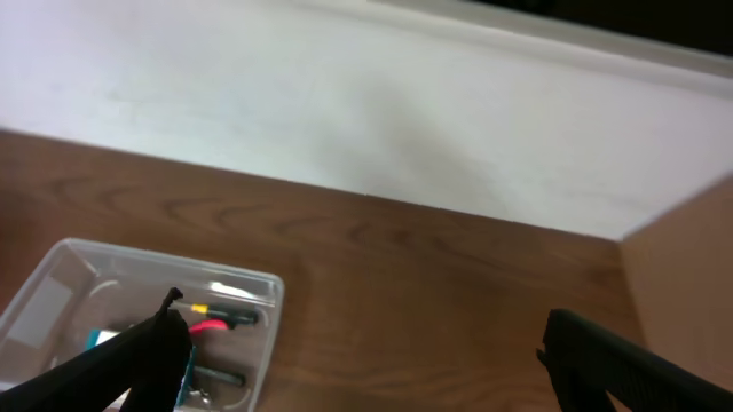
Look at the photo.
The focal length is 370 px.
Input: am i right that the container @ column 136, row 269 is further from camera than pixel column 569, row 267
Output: No
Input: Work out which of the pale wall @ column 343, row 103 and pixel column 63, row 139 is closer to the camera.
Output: The pale wall @ column 343, row 103
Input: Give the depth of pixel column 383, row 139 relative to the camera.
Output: About 60.5 centimetres
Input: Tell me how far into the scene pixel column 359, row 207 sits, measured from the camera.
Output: About 72.7 centimetres
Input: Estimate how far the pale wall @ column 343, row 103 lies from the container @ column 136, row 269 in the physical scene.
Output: About 39.8 centimetres
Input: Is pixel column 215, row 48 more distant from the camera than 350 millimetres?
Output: Yes
